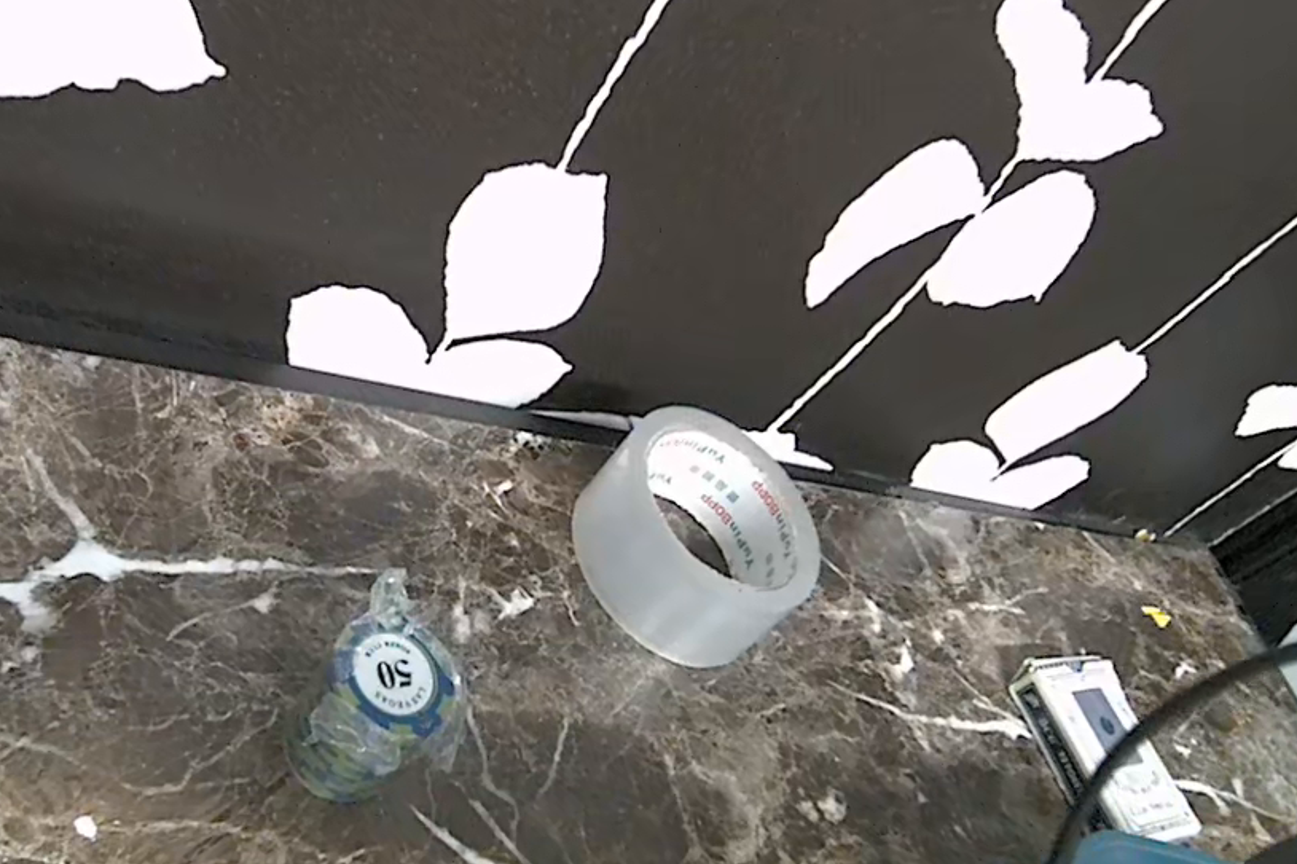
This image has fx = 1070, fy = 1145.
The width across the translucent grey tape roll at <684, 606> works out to 9 centimetres.
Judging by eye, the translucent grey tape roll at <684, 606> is 44 centimetres from the camera.
